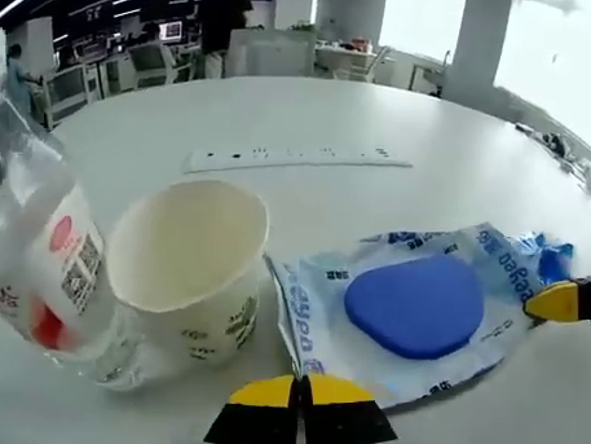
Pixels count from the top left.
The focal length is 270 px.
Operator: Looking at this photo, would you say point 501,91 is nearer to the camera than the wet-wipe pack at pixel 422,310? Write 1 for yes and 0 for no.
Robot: 0
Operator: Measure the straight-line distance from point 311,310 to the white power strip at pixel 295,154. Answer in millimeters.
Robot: It's about 226 millimeters.
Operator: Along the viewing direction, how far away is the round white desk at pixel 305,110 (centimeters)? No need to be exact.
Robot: Around 49 centimeters.
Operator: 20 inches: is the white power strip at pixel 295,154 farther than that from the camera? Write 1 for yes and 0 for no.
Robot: 0
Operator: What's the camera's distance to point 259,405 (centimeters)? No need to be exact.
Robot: Depth: 8 centimeters.
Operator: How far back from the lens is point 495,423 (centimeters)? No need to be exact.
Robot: Maybe 10 centimeters.
